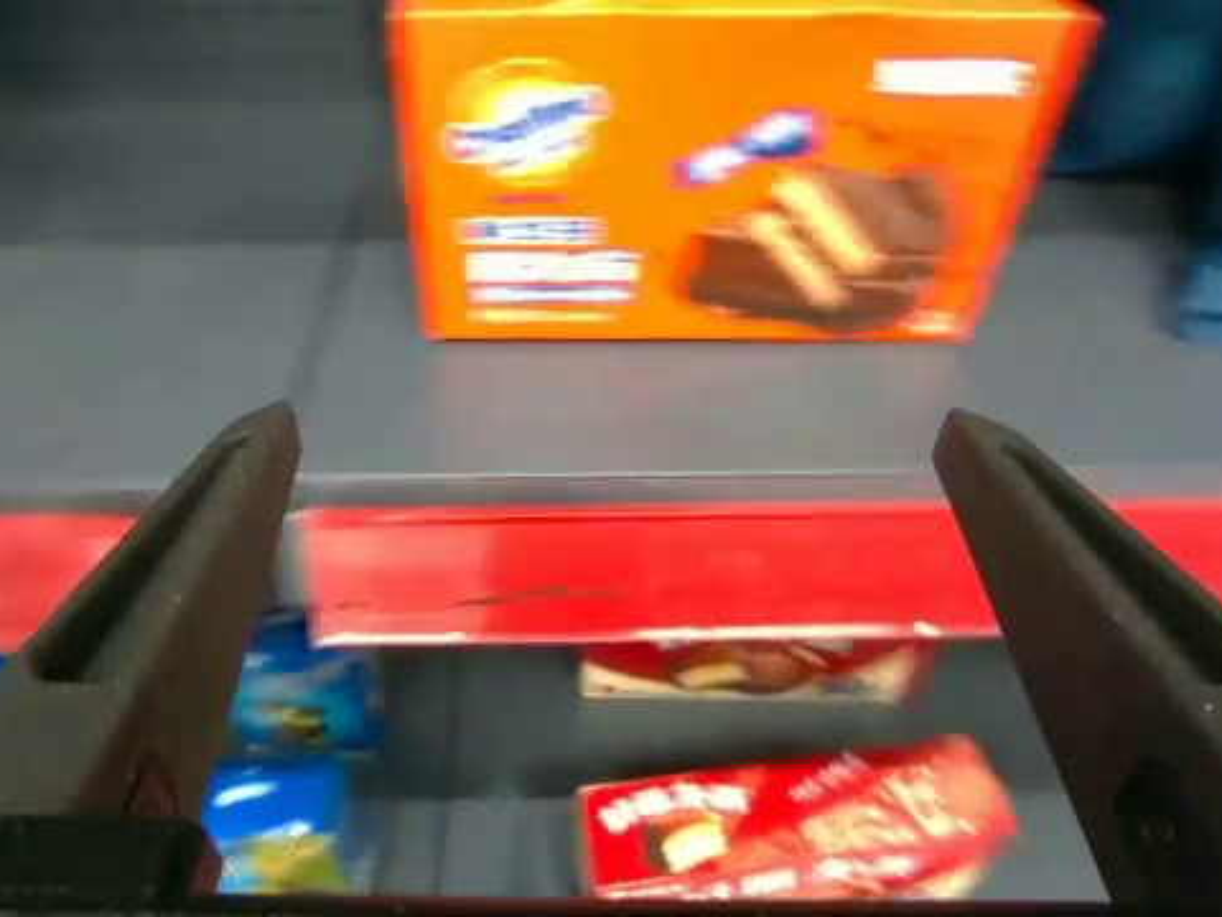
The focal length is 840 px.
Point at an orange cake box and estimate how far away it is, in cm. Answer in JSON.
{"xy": [729, 169], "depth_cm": 23.6}
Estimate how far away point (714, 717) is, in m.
0.63
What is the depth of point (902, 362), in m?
0.27
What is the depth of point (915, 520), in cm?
23.1
